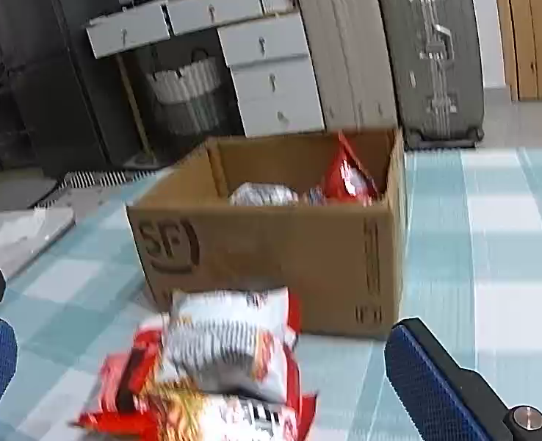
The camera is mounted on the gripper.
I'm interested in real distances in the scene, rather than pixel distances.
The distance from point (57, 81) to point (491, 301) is 2.2 metres.
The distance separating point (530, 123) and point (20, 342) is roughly 2.0 metres.
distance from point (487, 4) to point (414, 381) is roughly 2.3 metres
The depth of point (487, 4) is 1.8 metres.
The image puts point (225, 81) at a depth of 2.0 metres.
